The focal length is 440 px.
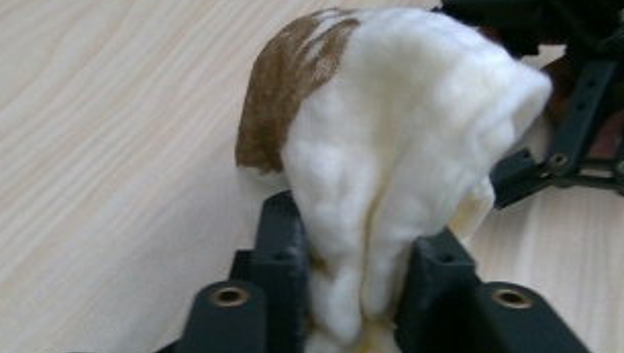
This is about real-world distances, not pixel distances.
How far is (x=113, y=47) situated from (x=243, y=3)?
0.285ft

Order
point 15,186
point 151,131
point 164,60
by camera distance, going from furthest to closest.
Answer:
point 164,60, point 151,131, point 15,186

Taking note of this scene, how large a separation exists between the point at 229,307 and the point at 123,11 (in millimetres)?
243

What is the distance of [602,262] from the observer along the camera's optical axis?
206 mm

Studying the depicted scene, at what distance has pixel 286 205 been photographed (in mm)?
100

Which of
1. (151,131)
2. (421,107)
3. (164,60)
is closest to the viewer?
(421,107)

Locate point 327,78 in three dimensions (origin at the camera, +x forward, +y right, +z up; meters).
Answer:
(0.089, 0.003, 0.019)

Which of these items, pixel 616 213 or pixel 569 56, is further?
pixel 616 213

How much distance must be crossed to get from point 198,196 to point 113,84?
81mm

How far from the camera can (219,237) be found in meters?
0.18

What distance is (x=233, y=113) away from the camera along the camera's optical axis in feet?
0.74

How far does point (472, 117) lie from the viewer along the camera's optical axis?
0.08 metres

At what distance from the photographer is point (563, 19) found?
0.636ft

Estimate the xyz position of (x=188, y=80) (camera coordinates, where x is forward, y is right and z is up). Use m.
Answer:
(0.233, -0.065, 0.050)

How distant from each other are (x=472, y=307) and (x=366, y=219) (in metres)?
0.03

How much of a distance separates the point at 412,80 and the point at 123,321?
0.430ft

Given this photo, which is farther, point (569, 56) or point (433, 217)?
point (569, 56)

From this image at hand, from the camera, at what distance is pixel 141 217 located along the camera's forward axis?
180 mm

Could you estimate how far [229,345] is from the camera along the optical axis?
5.8 cm

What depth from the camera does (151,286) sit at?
16.3 cm

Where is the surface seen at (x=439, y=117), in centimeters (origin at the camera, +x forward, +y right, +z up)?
(8.3, 2.3, 1.1)

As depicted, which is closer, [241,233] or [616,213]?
[241,233]

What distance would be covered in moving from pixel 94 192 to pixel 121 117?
0.04m
